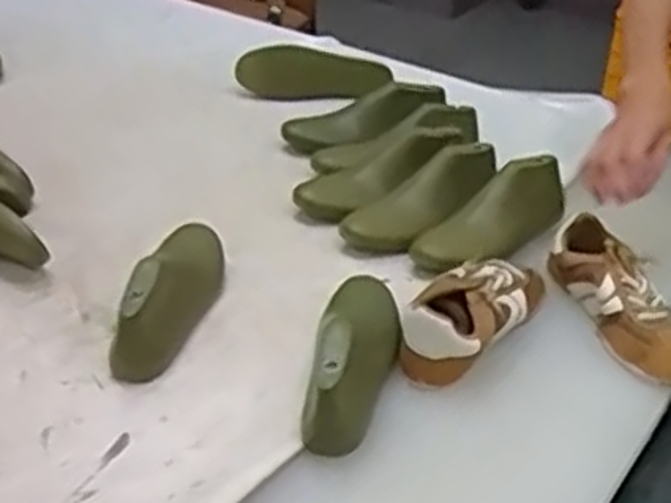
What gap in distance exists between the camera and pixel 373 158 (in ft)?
3.923

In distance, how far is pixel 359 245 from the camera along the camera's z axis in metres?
1.095

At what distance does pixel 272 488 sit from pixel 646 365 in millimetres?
396

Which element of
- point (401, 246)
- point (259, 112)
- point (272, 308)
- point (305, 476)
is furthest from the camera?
point (259, 112)

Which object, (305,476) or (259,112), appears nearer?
(305,476)

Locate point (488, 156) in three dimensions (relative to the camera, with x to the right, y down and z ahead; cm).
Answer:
(18.5, -11.4, 116.9)

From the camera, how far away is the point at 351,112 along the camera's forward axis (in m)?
1.303

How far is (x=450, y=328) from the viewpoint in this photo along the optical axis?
34.95 inches

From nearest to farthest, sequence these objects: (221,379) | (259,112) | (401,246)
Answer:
1. (221,379)
2. (401,246)
3. (259,112)

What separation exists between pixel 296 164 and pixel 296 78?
0.237 metres

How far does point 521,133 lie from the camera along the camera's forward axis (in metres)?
1.409

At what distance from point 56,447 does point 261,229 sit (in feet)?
1.247

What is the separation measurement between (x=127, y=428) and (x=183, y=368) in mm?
84

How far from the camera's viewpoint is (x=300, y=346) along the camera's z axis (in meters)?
0.919

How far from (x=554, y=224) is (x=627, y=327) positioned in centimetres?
20.5

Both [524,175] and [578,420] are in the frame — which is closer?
[578,420]

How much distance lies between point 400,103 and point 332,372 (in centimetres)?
57.4

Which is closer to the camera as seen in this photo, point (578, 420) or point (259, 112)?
point (578, 420)

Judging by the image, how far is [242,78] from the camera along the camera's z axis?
4.721 ft

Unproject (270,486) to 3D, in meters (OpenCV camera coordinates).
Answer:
(-0.052, 0.189, 0.784)

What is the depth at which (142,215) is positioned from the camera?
108.4cm

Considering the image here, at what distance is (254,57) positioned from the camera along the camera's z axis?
1.442 meters

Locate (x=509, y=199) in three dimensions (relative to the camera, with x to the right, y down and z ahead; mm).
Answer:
(196, -59, 1089)
